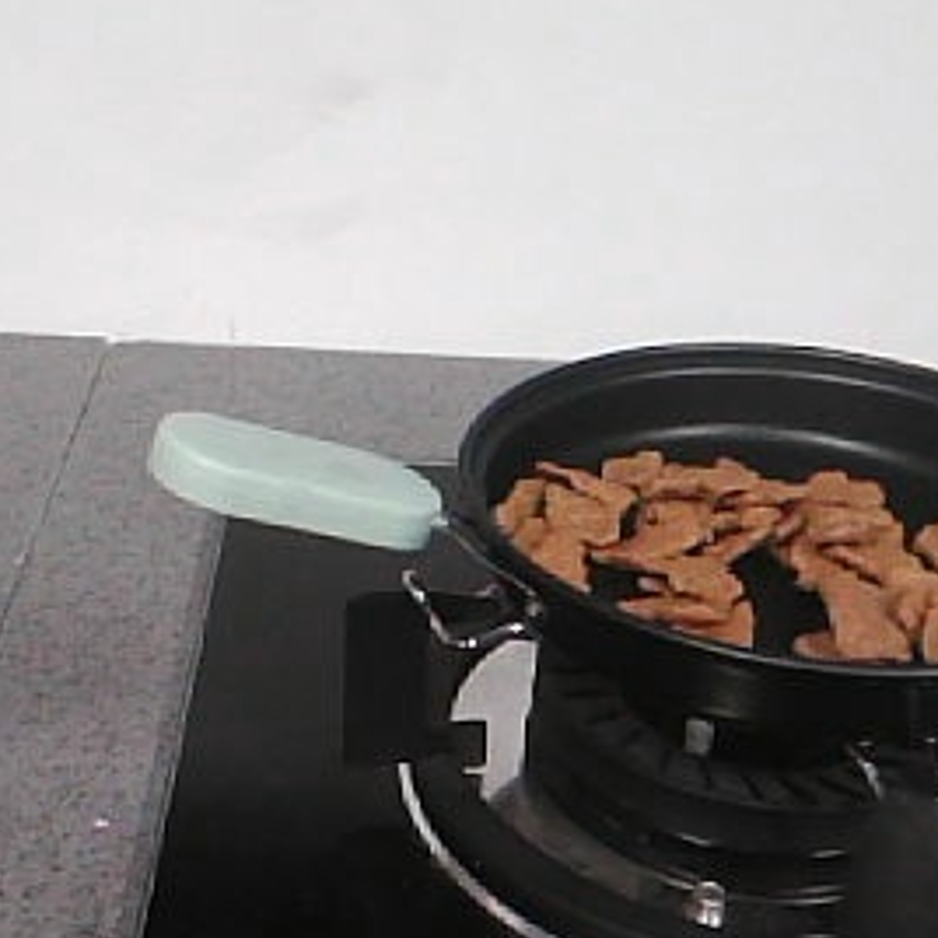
- What is the maximum extent of the pale green handle? Report lengths in millimetres.
= 63
- What distance separates the pale green handle from the camera? Report lengths in millimetres.
= 347
